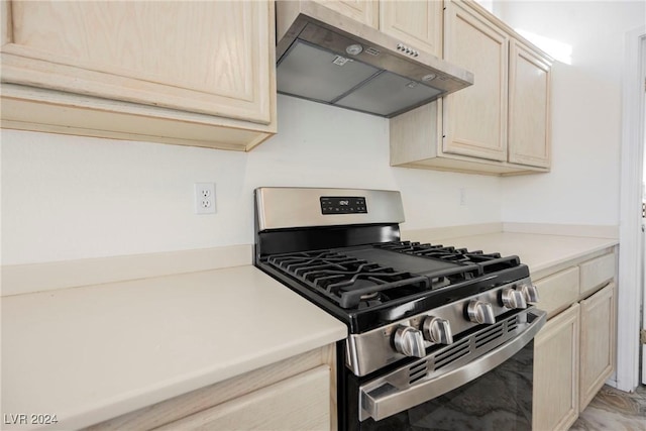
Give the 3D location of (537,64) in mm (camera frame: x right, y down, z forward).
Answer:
(1328, -937, 1747)

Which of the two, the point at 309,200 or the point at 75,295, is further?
the point at 309,200

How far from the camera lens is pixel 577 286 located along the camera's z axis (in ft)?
4.23

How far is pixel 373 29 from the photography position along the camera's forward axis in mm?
839

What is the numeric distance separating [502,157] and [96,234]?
6.08 ft

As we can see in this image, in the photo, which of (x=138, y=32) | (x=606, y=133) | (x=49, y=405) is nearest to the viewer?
(x=49, y=405)

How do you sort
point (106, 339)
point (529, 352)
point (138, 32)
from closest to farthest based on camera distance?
point (106, 339) → point (138, 32) → point (529, 352)

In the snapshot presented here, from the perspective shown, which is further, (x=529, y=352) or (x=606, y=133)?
(x=606, y=133)

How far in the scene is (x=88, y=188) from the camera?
845 mm

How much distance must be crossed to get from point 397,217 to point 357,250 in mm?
312

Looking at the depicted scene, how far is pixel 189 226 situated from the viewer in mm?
998

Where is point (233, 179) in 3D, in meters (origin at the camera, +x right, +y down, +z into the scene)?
(-0.34, -0.14, 1.08)

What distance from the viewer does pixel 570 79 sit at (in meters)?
1.82

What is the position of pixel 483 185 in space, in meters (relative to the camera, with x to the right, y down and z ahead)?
(1.16, -0.22, 2.03)

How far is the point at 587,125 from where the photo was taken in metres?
1.77

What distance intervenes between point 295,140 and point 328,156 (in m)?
0.18

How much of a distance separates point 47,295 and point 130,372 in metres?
0.57

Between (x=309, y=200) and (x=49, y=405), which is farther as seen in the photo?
(x=309, y=200)

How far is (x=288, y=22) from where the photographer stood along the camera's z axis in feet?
2.60

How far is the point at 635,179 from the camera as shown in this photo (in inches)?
63.2

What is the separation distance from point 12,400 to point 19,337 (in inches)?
9.3

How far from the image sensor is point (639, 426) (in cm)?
140

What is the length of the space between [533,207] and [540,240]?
1.53 ft
